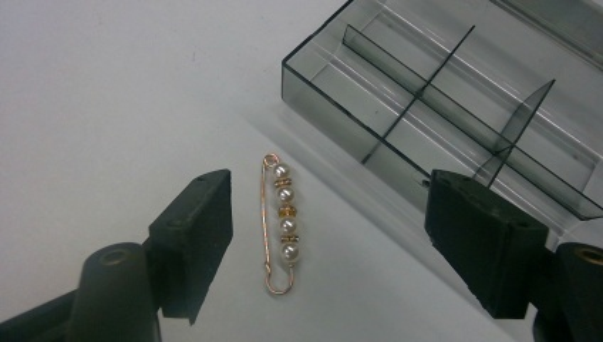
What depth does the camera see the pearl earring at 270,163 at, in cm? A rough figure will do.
Around 18 centimetres
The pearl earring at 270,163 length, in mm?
Around 75 millimetres
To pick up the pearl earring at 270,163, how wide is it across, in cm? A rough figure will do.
Around 2 centimetres
